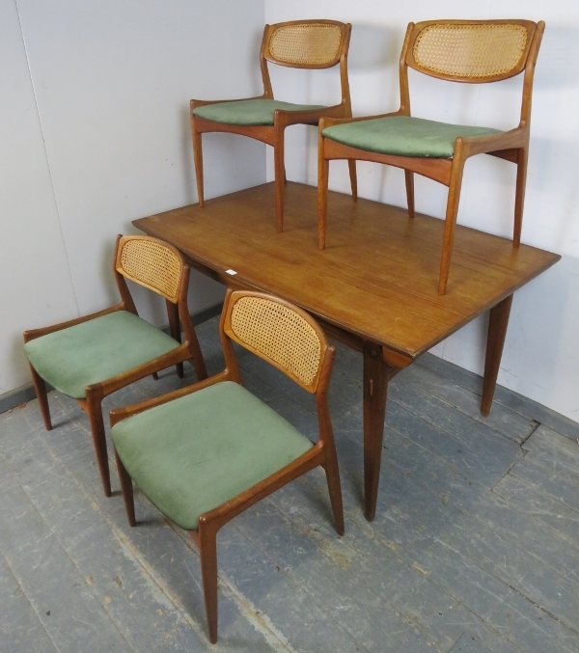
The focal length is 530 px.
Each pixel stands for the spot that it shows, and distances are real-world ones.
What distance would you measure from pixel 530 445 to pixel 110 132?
71.6 inches

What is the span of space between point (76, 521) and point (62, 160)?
3.85 ft

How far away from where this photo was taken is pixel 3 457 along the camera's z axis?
1756 mm

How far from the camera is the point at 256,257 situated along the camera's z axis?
1717mm

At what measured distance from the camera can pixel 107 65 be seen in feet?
5.95

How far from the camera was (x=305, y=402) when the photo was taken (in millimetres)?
1982

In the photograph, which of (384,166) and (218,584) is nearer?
(218,584)

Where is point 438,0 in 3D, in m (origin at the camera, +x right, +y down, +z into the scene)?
(0.47, -1.03, 1.69)

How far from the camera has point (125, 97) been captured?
189 centimetres

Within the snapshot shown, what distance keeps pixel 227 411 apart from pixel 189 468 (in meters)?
0.20

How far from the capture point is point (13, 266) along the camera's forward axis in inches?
71.6

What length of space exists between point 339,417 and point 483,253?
0.75m

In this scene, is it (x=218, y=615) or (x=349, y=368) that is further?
(x=349, y=368)

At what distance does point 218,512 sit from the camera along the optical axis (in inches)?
42.2

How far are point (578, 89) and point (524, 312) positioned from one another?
2.27 ft

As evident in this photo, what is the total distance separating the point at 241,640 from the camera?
124cm

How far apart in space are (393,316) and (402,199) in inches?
33.7

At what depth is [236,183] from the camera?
240 cm

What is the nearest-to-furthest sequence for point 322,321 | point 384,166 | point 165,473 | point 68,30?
1. point 165,473
2. point 322,321
3. point 68,30
4. point 384,166

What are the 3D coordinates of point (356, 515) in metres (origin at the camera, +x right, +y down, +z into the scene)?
(0.20, 0.55, 1.55)

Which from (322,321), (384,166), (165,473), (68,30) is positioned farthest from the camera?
(384,166)

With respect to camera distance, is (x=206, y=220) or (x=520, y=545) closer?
(x=520, y=545)

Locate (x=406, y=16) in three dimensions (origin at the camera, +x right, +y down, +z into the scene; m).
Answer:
(0.39, -1.04, 1.78)
